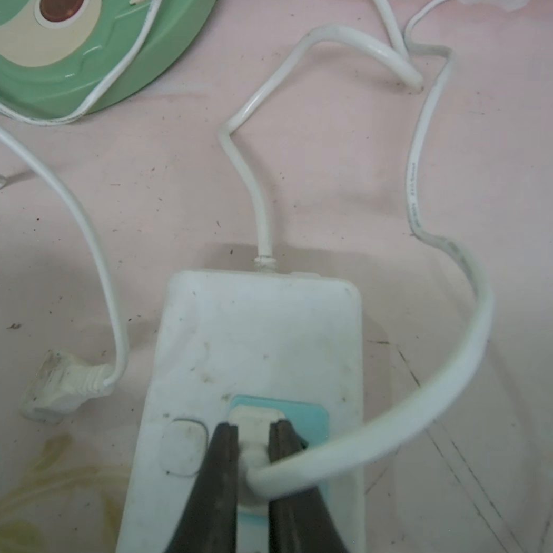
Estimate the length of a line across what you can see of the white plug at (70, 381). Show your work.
True size ≈ 2.9 cm
Endpoints: (59, 421), (77, 357)
Size in pixels = √((77 − 59)² + (421 − 357)²) = 66 px
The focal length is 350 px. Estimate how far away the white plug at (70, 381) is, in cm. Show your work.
Distance from the camera = focal length × true size / size in pixels = 350 × 2.9 / 66 = 15.4 cm
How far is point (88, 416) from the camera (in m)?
0.157
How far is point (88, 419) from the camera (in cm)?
15.6
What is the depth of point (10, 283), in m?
0.187
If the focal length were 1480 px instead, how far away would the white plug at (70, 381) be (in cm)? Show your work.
Distance from the camera = focal length × true size / size in pixels = 1480 × 2.9 / 66 = 65.0 cm
